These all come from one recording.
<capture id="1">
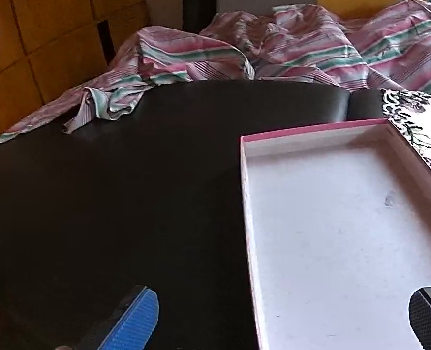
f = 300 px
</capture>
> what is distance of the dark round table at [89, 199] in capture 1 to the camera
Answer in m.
0.395m.
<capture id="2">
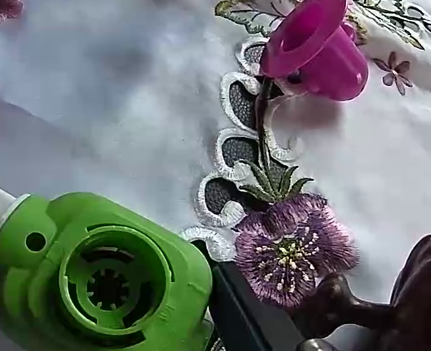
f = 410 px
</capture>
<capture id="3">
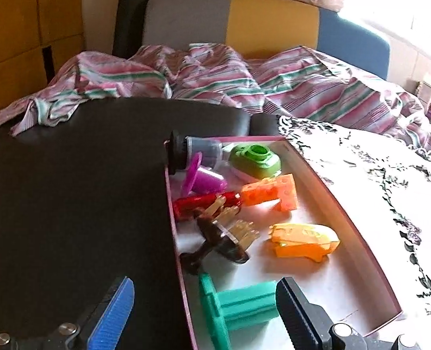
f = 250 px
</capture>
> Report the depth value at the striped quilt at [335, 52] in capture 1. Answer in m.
0.644m.
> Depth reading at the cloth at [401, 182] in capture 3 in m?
0.403m.
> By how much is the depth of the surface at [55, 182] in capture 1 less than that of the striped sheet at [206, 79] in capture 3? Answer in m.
0.254m.
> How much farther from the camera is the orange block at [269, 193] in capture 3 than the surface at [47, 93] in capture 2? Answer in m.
0.115m.
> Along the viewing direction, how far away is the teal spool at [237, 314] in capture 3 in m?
0.151m.
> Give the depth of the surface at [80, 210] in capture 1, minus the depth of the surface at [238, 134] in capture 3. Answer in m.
-0.078m.
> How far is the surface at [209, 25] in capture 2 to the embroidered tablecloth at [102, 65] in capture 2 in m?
0.064m.
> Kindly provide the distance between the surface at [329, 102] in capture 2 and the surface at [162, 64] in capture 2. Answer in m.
0.089m.
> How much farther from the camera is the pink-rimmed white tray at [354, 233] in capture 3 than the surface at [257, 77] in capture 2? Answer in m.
0.038m.
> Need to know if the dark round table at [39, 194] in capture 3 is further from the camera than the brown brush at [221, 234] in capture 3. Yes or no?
Yes.
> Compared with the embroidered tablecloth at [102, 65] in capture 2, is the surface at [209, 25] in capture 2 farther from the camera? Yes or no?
Yes.
